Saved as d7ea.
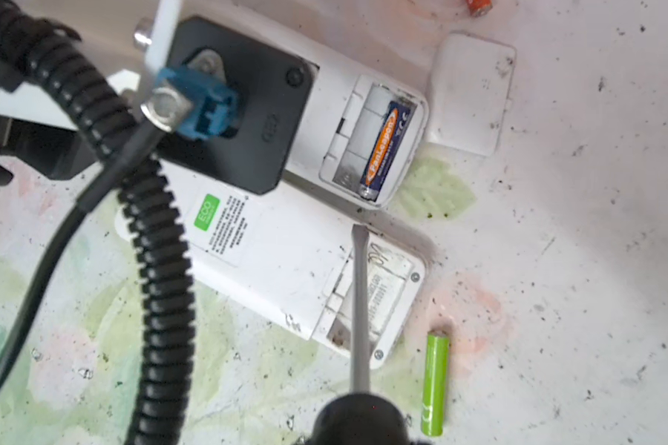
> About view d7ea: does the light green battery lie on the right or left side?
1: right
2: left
1
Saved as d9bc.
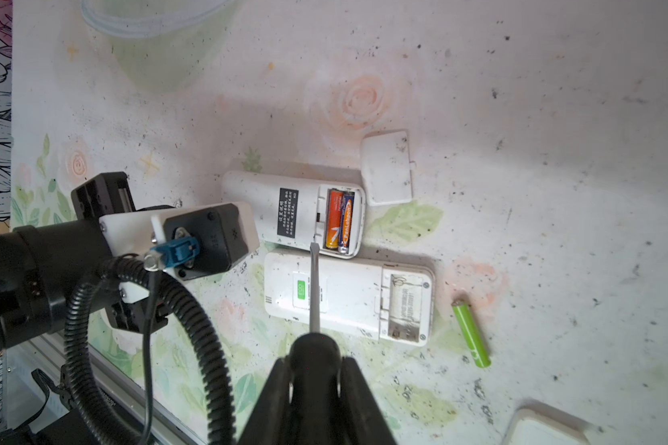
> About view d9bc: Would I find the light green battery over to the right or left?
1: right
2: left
1
